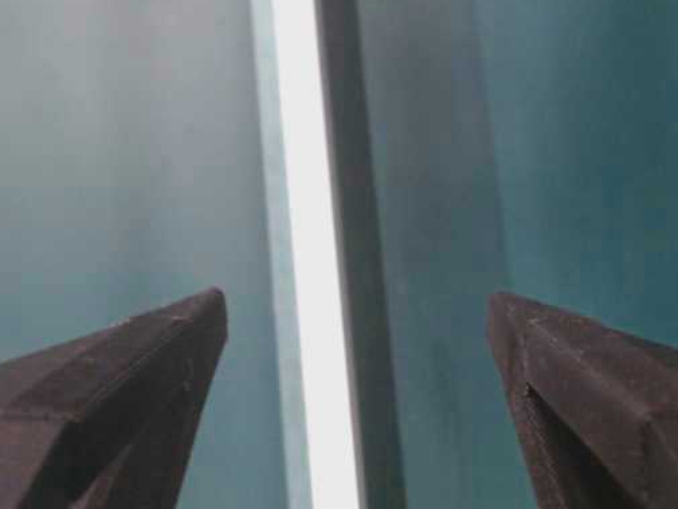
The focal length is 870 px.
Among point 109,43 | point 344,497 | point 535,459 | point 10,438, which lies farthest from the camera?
point 109,43

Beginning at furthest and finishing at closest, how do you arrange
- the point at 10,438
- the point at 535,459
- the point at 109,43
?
the point at 109,43, the point at 535,459, the point at 10,438

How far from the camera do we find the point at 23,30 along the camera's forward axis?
0.386m

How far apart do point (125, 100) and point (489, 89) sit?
155 mm

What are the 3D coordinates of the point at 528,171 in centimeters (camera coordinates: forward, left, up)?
(35.6, -7.8, 3.4)

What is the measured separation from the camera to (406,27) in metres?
0.374

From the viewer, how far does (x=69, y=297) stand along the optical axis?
362 millimetres

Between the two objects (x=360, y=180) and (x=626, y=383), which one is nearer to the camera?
(x=626, y=383)

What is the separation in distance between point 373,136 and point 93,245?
125 millimetres

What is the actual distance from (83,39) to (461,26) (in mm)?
163

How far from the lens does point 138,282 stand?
36.1cm

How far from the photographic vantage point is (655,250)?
34.4 centimetres

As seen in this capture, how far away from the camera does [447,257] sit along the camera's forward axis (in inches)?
13.88

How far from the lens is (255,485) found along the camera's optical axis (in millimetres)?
341

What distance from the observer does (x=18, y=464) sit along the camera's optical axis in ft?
0.259

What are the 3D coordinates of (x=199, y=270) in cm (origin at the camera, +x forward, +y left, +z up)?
(36.0, 5.7, -0.7)

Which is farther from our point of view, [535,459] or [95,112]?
[95,112]

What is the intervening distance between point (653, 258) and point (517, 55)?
10.1 centimetres

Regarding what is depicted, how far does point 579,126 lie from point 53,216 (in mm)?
222

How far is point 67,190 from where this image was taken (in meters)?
0.371

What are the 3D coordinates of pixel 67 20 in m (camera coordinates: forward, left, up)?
(0.385, 0.118, 0.102)

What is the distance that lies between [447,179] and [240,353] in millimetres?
110
